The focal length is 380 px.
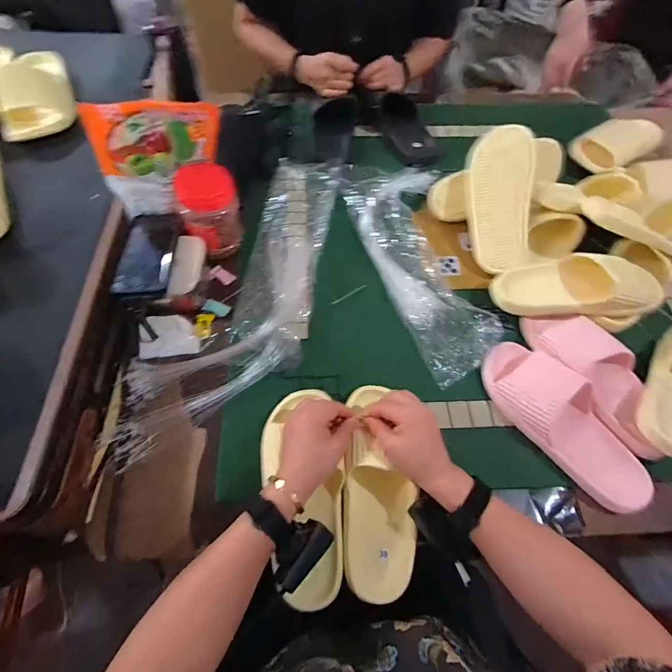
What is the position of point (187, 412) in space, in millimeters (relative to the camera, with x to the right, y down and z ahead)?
(-213, 110, 544)

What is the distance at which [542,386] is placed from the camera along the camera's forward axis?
53.3cm

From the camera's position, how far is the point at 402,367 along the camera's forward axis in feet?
1.95

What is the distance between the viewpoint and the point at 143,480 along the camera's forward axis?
1.623 feet

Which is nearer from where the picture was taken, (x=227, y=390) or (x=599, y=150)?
(x=227, y=390)

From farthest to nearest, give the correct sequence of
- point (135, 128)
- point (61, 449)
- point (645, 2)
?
point (645, 2), point (135, 128), point (61, 449)

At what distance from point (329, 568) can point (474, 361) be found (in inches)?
13.66

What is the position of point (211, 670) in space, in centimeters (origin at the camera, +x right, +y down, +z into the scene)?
(-11.3, 30.3, 34.4)

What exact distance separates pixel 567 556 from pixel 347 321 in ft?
1.31

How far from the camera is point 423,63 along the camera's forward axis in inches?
37.27

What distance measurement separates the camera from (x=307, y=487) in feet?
1.36

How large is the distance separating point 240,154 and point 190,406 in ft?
1.81

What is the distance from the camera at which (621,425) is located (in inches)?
21.19

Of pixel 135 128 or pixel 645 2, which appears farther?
pixel 645 2

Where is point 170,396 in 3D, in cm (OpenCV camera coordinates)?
(-24.1, 8.8, 55.2)

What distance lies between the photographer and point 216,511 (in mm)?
485

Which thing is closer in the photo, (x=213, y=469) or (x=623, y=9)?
(x=213, y=469)

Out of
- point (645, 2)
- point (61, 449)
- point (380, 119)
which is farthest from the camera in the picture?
point (645, 2)

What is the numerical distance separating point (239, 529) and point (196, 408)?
0.710 feet

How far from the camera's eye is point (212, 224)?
611mm

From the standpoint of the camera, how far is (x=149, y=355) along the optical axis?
574 mm

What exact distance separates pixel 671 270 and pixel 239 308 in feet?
2.38

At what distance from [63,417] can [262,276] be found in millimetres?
338
